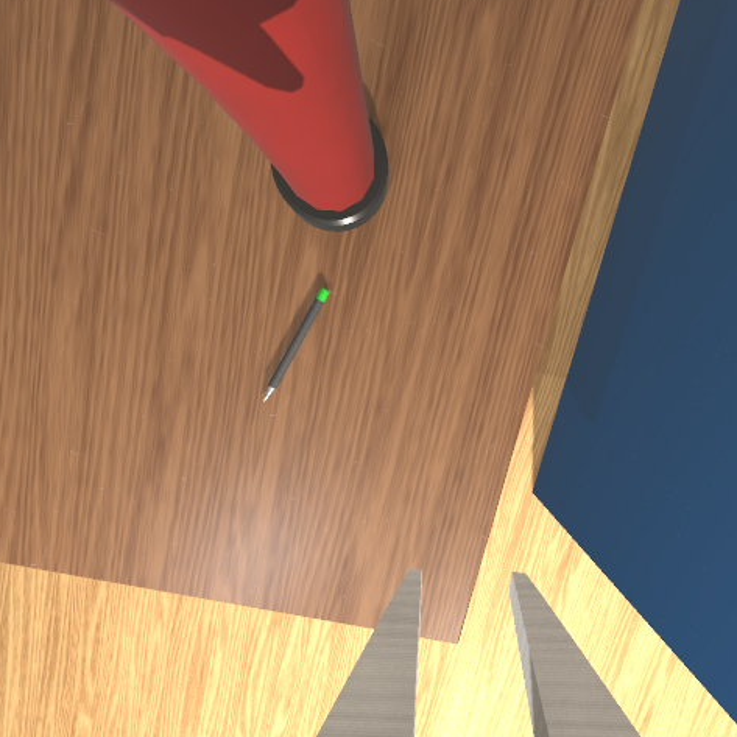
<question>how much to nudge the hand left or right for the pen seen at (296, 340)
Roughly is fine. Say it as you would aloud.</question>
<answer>thirteen centimetres left</answer>
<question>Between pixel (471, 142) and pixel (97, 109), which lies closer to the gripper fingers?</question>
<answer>pixel (471, 142)</answer>
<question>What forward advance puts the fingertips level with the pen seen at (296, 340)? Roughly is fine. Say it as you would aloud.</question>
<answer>twenty-five centimetres</answer>
